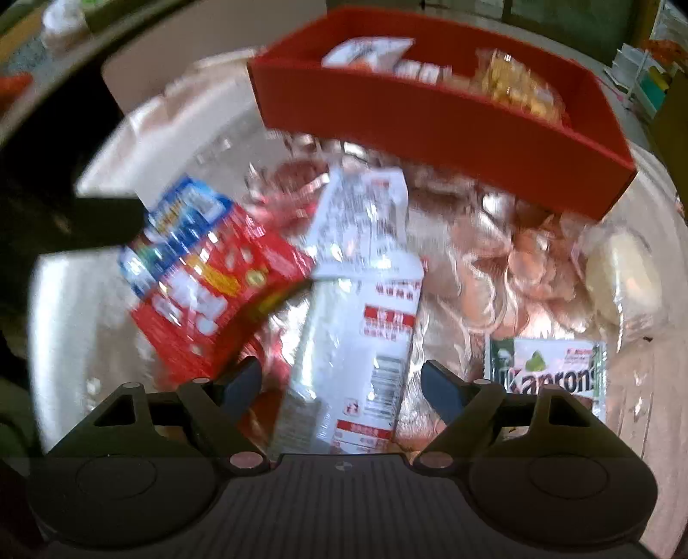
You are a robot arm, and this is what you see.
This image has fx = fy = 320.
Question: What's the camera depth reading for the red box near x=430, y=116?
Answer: About 0.174 metres.

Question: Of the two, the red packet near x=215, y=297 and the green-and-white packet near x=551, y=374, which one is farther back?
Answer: The red packet.

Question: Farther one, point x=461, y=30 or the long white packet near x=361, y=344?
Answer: Point x=461, y=30.

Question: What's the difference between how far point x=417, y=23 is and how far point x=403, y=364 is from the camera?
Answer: About 0.087 metres.

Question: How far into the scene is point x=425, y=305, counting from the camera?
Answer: About 0.170 metres.

